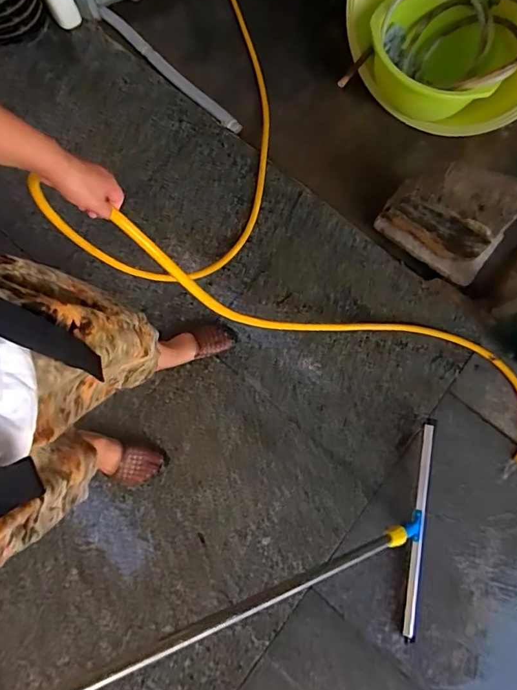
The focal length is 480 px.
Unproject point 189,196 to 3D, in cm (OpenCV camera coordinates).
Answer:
(-20.2, -45.3, 138.3)

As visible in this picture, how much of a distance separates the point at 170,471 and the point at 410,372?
0.671 metres

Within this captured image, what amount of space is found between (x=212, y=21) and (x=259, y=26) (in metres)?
0.157

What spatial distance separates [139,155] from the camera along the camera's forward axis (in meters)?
1.381

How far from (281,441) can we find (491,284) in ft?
2.478

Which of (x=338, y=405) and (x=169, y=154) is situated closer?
(x=338, y=405)

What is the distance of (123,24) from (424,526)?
1.751m

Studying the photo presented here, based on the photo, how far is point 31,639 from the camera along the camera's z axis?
1.229 metres

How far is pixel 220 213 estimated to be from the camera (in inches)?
54.09

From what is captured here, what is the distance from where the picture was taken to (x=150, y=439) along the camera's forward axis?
4.230ft

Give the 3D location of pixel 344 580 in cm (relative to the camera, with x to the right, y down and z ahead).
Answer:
(21.0, 53.6, 121.4)

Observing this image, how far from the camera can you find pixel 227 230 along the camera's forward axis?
136.6cm

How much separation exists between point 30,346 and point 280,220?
103.5cm

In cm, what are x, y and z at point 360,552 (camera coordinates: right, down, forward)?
(20.5, 39.2, 100.1)

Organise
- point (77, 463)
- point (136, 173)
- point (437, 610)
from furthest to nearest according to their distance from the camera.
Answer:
1. point (136, 173)
2. point (437, 610)
3. point (77, 463)

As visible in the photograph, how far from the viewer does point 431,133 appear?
140.1 centimetres

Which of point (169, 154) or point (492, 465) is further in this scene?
point (169, 154)

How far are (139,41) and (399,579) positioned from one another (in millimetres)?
1734

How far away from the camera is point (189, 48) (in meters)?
1.480

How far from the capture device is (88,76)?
1.462 meters

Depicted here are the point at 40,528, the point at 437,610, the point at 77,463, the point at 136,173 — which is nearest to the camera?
the point at 40,528

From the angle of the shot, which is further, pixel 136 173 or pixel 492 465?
pixel 136 173

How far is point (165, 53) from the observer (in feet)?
4.914
